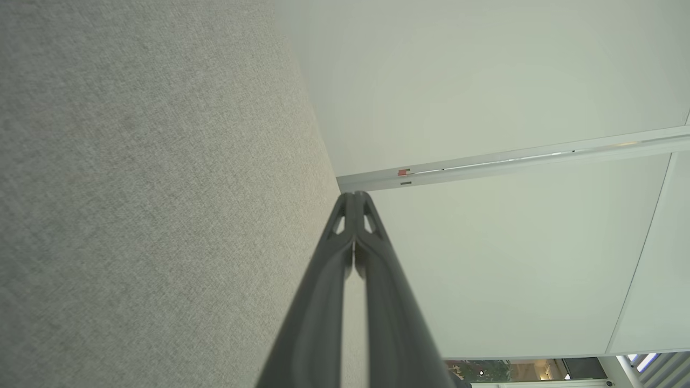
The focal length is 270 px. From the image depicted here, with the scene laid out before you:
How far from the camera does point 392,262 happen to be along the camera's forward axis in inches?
2.76

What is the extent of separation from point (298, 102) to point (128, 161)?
25.3 centimetres

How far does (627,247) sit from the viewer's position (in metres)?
0.808

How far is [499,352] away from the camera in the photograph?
1137 millimetres

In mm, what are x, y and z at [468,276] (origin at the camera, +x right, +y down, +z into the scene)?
(470, 349, 991)

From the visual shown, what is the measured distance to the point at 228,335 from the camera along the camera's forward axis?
0.638 feet

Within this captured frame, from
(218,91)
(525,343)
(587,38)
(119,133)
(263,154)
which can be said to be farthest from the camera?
(525,343)

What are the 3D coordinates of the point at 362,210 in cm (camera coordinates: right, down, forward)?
(0.6, 0.9, 9.2)

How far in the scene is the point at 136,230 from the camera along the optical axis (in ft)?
0.468

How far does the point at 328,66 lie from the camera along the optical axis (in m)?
0.687

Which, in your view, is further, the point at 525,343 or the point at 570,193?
the point at 525,343

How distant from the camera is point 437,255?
963 mm

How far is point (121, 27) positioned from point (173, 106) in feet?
0.166

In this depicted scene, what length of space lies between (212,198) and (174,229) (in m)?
0.037

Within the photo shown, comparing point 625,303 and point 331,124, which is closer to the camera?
point 331,124

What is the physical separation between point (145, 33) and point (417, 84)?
63.2 cm

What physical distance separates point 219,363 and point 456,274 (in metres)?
0.983

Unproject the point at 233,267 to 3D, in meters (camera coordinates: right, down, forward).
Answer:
(-0.088, 0.065, 0.205)

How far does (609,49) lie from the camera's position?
1.865 feet

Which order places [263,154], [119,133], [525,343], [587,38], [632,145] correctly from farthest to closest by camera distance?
1. [525,343]
2. [632,145]
3. [587,38]
4. [263,154]
5. [119,133]

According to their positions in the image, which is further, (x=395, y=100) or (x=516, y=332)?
(x=516, y=332)

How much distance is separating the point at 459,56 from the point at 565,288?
94.1 cm

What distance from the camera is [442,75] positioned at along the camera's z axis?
2.165 ft
